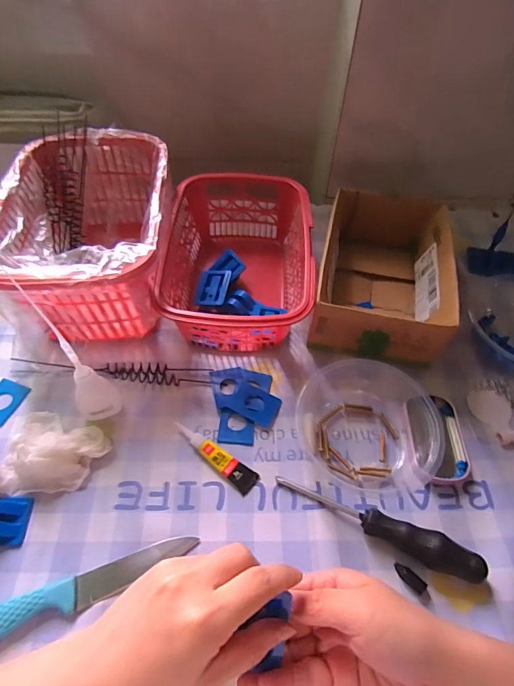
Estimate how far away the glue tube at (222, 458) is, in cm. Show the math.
Edge pixels: (178, 424), (251, 490)
True size across the line of sight ~ 8.5 cm
Apparent size = sqrt((251 - 178)**2 + (490 - 424)**2) = 98 px
Focal length ~ 400 px
Depth = focal length * true size / apparent size = 400 * 8.5 / 98 = 34.7 cm
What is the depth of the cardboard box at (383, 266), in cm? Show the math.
Edge pixels: (383, 195), (383, 357)
True size across the line of sight ~ 17.4 cm
Apparent size = 357 - 195 = 162 px
Depth = focal length * true size / apparent size = 400 * 17.4 / 162 = 43.0 cm
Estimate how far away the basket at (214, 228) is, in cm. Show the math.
Edge pixels: (235, 173), (235, 352)
True size across the line of sight ~ 19.4 cm
Apparent size = 352 - 173 = 179 px
Depth = focal length * true size / apparent size = 400 * 19.4 / 179 = 43.4 cm
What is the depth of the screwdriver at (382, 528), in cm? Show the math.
Edge pixels: (278, 476), (470, 582)
True size across the line of sight ~ 16.8 cm
Apparent size = sqrt((470 - 278)**2 + (582 - 476)**2) = 219 px
Depth = focal length * true size / apparent size = 400 * 16.8 / 219 = 30.7 cm
